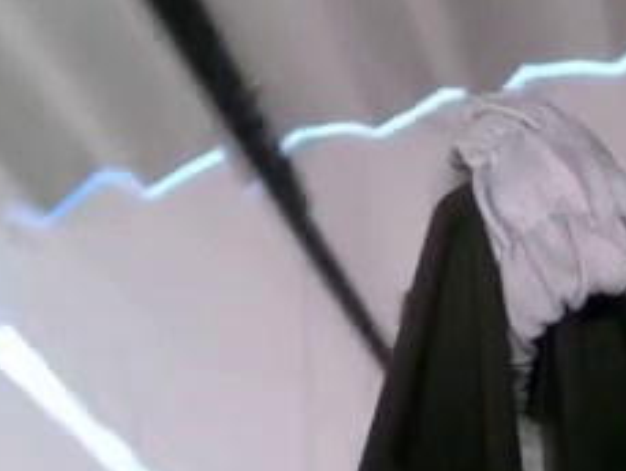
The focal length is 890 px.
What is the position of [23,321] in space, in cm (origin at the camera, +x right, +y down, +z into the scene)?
(-47.1, 14.5, 154.5)

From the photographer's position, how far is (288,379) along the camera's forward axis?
1.294 meters

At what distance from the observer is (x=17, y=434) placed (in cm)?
140.8

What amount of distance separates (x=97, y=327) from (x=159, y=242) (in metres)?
0.176

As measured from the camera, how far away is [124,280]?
1.525 meters

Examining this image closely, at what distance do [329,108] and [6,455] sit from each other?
0.739 meters

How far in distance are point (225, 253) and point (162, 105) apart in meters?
0.270

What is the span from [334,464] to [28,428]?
0.506 metres

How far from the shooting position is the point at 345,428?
1212 mm

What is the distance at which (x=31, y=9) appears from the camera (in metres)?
1.378

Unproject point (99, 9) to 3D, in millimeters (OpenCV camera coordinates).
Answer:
(-311, -336, 1374)

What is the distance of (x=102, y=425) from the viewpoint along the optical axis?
136.3cm

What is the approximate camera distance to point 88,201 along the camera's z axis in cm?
167.2

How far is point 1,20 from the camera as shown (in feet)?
4.616

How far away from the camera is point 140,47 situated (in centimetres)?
140.2

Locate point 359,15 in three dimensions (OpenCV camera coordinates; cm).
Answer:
(7.6, -33.7, 136.3)
